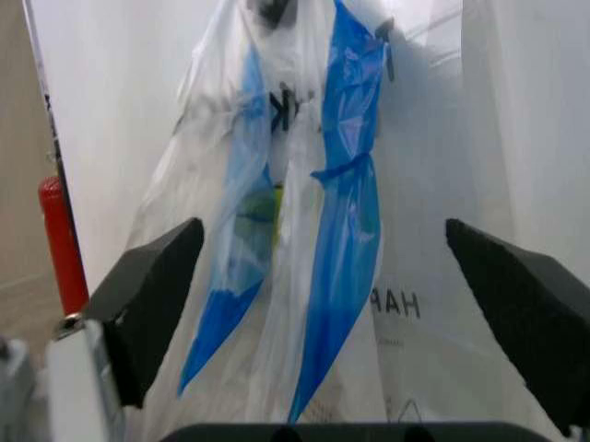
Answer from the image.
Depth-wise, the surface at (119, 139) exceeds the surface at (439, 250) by 365 millimeters.
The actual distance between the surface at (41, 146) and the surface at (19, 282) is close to 595 millimeters.
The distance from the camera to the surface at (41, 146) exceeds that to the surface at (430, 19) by 1556 millimeters.
